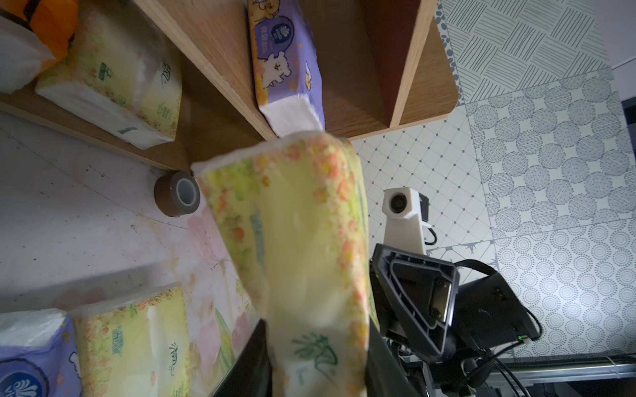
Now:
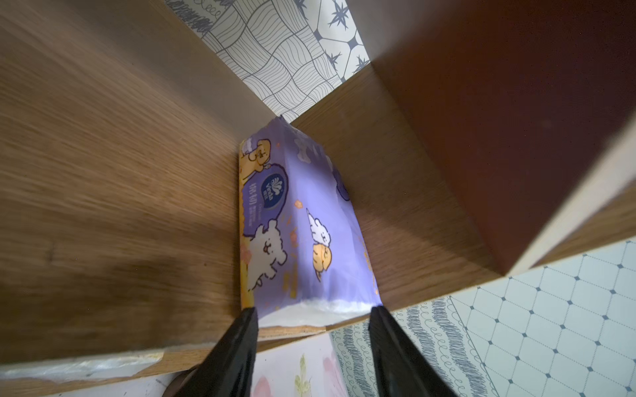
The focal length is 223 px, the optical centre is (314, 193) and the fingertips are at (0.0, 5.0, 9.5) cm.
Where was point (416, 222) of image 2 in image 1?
[353, 96]
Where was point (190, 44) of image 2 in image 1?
out of view
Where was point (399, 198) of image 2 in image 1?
[347, 82]
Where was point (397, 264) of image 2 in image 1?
[338, 118]
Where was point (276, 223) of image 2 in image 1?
[284, 53]
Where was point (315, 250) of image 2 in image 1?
[305, 76]
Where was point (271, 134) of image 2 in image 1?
out of view
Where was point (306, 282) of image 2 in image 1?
[302, 86]
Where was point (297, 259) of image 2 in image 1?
[298, 74]
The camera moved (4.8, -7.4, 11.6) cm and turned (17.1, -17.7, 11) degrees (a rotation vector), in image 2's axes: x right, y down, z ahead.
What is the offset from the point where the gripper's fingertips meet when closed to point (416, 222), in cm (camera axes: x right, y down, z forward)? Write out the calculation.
In image 1: (353, 96)
Lens distortion: small, but non-square pixels can throw off triangulation
Estimated depth ≈ 18.8 cm
Right of the camera = (x - centre x) × depth / focal length = (416 - 314) × 18.8 / 223 = 8.6 cm
Down from the camera = (y - centre y) × depth / focal length = (222 - 193) × 18.8 / 223 = 2.4 cm
Offset = (right, down, depth) - fingertips = (8.6, 2.4, 18.8) - (0.0, 5.0, 9.5) = (8.6, -2.6, 9.3) cm
Between the fingers? no
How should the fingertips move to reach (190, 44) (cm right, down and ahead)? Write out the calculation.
In image 1: out of view, so can't triangulate
Estimated depth ≈ 21.2 cm
Right of the camera ≈ -11.8 cm
Down from the camera ≈ -13.3 cm
Offset = (right, down, depth) - fingertips = (-11.8, -13.3, 21.2) - (0.0, 5.0, 9.5) = (-11.8, -18.3, 11.7) cm
Between the fingers? no
